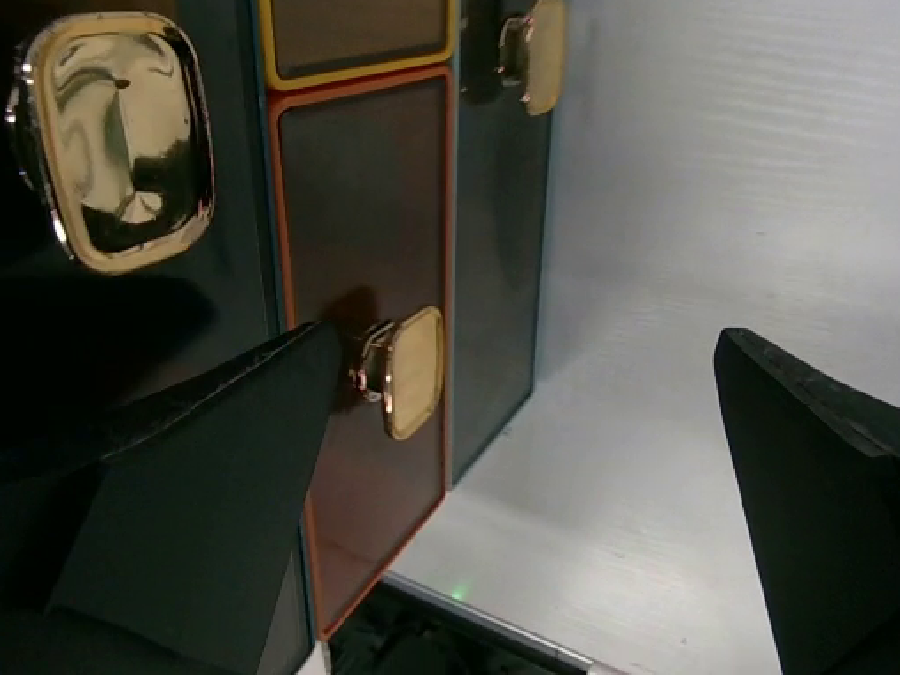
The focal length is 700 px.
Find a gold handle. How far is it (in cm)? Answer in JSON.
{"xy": [107, 112], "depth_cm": 9.7}
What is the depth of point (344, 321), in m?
0.181
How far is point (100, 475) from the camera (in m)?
0.072
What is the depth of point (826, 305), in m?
0.264
